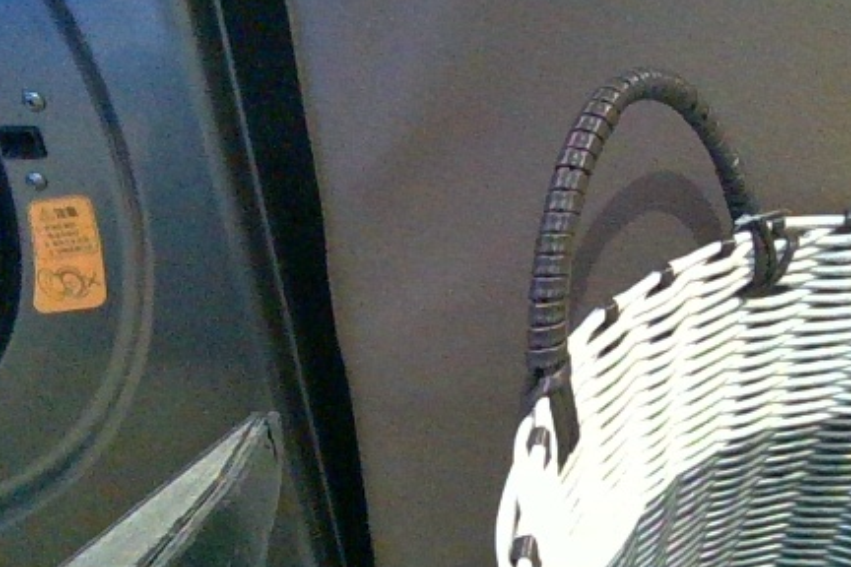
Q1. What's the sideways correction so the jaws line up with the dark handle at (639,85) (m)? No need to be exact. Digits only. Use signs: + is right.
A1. 0.03

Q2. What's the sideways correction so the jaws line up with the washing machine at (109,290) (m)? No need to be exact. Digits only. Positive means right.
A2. -0.20

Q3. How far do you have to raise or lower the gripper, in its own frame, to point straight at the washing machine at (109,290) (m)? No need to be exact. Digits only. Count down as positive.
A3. 0.13

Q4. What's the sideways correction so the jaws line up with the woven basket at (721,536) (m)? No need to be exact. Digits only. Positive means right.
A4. 0.10

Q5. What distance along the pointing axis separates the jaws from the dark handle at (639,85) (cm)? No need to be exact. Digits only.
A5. 18

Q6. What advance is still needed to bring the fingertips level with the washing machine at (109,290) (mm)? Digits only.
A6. 237

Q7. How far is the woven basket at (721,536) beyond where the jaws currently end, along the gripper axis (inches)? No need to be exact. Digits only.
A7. 8

